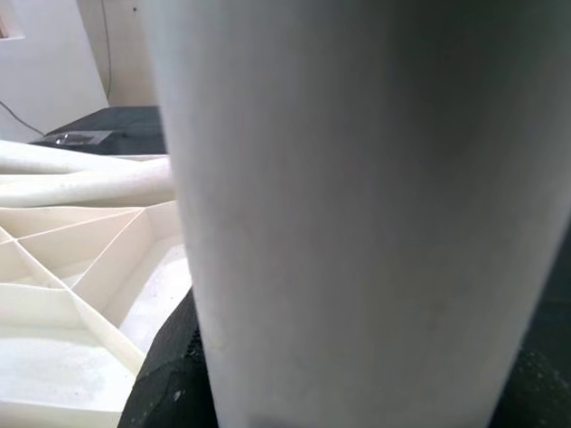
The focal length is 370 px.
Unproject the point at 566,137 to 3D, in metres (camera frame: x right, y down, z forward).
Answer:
(0.040, -0.011, 0.052)

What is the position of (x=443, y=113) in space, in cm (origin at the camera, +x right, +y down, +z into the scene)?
(2.1, -1.3, 4.8)

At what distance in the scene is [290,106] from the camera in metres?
0.050

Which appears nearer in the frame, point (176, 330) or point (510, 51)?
point (510, 51)

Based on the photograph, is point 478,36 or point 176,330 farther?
point 176,330

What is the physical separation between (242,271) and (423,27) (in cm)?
4.3

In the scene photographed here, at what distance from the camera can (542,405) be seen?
2.33 inches

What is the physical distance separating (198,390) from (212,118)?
44 millimetres

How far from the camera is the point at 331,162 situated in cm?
5.0

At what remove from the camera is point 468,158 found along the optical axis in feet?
0.161

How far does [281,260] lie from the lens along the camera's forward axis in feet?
0.185

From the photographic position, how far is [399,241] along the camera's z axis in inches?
2.07

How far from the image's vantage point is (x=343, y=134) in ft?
0.161

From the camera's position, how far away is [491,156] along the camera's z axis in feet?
0.163

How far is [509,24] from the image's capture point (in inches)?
1.77

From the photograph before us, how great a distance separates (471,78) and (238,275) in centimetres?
4.4

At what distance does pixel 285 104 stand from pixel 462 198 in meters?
0.028

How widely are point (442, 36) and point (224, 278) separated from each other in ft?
0.154

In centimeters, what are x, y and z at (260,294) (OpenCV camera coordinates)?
(-0.4, 1.3, 5.9)
